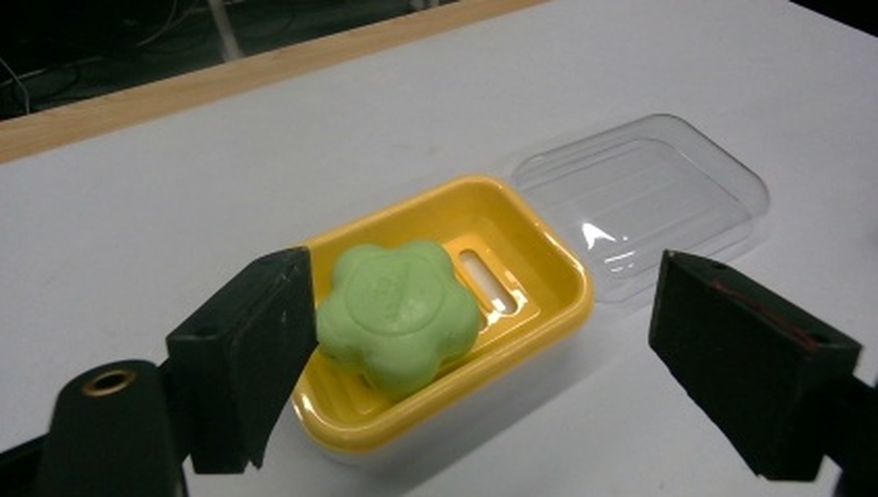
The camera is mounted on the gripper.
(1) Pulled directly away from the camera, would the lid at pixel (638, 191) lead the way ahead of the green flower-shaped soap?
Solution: Yes.
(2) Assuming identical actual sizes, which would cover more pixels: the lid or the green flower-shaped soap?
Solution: The green flower-shaped soap.
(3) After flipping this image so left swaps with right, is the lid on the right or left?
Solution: Left.
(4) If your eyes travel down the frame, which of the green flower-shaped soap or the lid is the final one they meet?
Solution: The green flower-shaped soap.
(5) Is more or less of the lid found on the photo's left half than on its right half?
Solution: Less.
